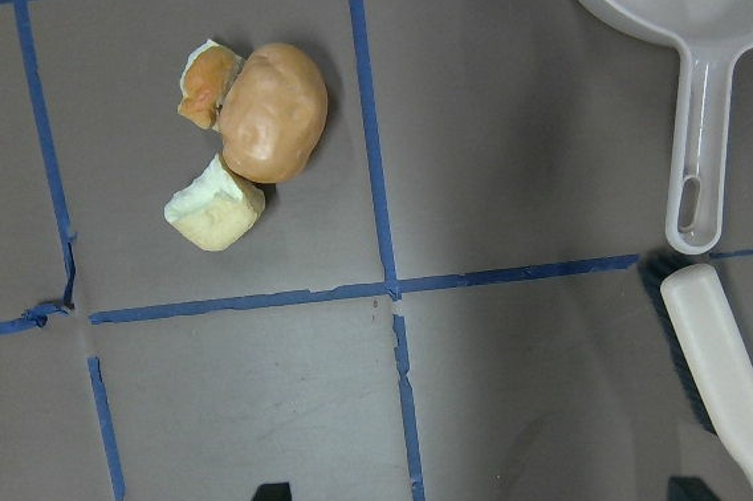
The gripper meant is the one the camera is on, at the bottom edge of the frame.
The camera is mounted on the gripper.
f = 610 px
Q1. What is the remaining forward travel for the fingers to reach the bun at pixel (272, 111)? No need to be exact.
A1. That'd be 0.25 m.

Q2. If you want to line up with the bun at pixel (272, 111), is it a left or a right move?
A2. Left.

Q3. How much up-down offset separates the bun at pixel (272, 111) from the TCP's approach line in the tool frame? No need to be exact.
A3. You need 0.14 m up.

